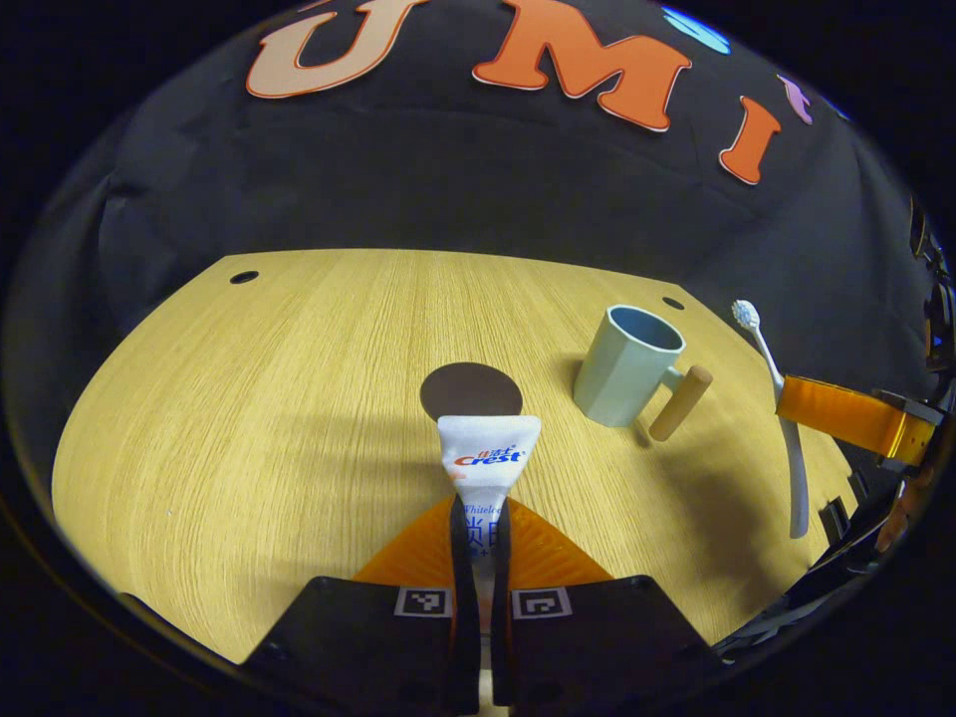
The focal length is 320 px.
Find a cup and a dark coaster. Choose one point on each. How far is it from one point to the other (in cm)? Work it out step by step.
Cup: at (626, 364), depth ≈ 26.0 cm
Dark coaster: at (470, 391), depth ≈ 31.4 cm
Offset across the image ≈ 14.2 cm
Depth offset = 31.4 - 26.0 = 5.4 cm
Straight-line distance = √(offset across the image² + depth offset²) = √(14.2² + 5.4²) = 15.2 cm
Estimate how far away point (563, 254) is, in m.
0.617
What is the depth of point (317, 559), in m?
0.155
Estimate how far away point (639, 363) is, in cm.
25.2
